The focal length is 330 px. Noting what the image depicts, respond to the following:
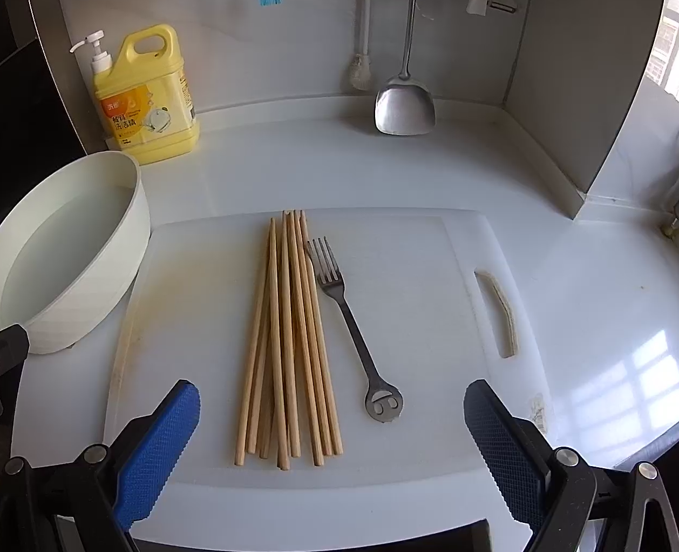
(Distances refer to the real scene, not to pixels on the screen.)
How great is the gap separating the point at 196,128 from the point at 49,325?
1.174ft

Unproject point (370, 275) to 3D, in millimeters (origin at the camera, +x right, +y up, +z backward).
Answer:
(29, 0, -310)

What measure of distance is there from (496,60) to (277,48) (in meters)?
0.370

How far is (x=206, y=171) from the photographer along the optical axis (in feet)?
1.410

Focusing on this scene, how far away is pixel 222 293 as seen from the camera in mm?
297

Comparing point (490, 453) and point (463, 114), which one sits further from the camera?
point (463, 114)

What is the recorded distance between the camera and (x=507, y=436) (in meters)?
0.074

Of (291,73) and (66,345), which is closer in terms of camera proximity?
(66,345)

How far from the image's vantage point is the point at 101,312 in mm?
272

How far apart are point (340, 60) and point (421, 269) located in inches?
14.64

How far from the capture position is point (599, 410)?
23.2cm

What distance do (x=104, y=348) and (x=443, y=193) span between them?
426 millimetres

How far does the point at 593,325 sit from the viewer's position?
0.950 ft

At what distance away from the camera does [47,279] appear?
11.56 inches

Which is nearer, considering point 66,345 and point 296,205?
point 66,345

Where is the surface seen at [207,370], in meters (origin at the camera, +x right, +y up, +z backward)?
(-0.109, -0.077, -0.252)

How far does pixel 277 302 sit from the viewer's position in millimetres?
277

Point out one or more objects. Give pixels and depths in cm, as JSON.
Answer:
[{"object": "white cutting board", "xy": [417, 310], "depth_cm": 28.8}, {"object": "metal fork", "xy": [352, 326], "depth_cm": 27.5}]
